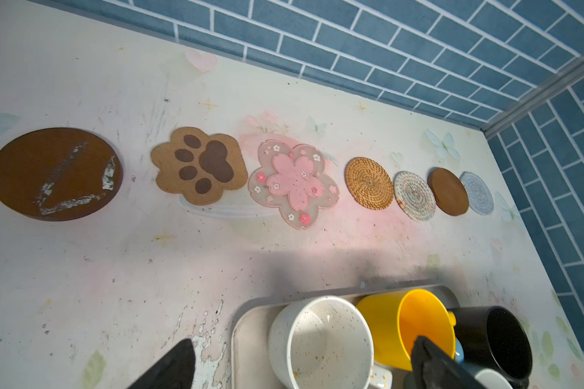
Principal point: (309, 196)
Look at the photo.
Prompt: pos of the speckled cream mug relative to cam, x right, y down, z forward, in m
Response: (0.021, 0.155, 0.288)

